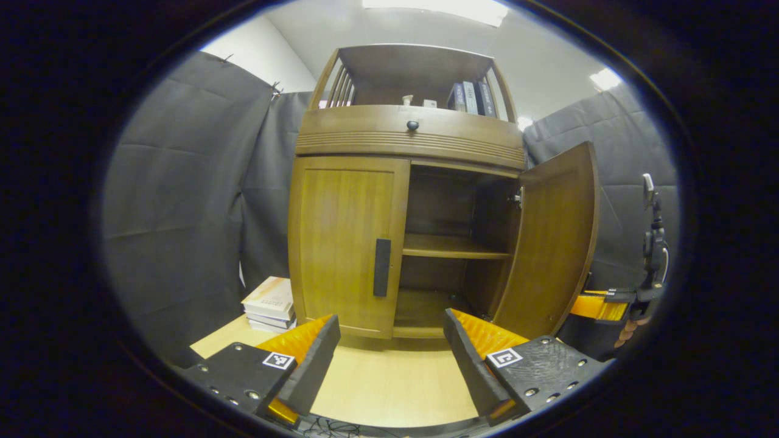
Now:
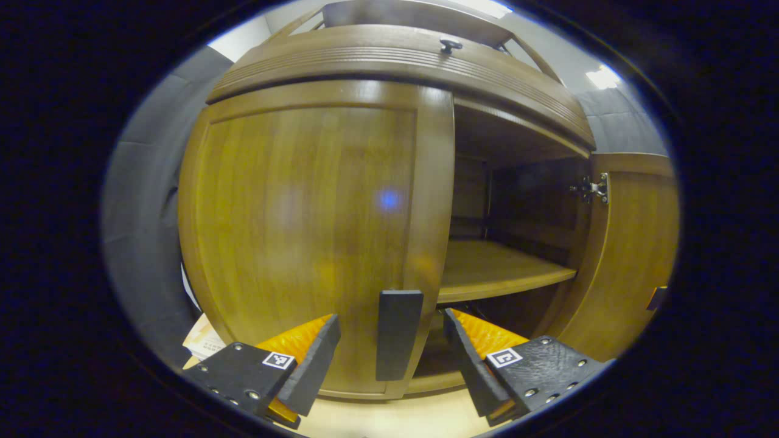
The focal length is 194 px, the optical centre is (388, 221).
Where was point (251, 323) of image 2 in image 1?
[319, 263]
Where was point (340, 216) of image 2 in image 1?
[366, 215]
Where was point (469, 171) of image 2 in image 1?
[459, 188]
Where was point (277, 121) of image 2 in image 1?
[340, 179]
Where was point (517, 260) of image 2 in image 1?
[471, 246]
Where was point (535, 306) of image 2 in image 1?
[492, 282]
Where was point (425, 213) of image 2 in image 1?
[395, 214]
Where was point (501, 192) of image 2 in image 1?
[480, 203]
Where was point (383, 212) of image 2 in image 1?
[380, 214]
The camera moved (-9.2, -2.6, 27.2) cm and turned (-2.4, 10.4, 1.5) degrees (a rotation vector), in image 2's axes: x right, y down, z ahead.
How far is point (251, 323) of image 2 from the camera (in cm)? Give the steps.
Match in image 1: (319, 263)
Lens distortion: too large to triangulate
Estimated depth ≈ 15.2 cm
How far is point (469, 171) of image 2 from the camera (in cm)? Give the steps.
Match in image 1: (459, 188)
Lens distortion: too large to triangulate
Estimated depth ≈ 52.6 cm
